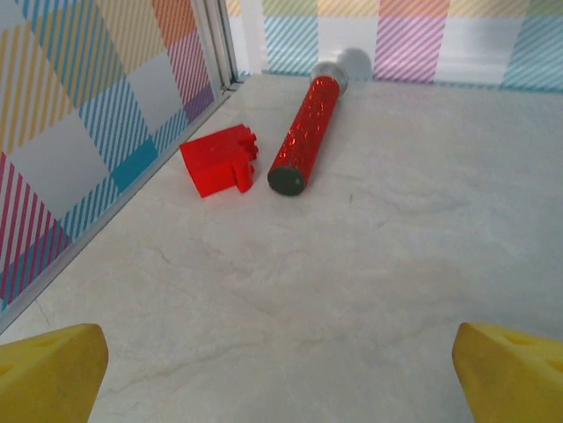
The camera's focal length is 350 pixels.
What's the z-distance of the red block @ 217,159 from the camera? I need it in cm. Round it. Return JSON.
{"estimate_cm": 35}
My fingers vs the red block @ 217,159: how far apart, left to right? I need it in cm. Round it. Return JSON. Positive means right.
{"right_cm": -6}
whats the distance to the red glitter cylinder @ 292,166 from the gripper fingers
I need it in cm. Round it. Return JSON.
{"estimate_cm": 24}
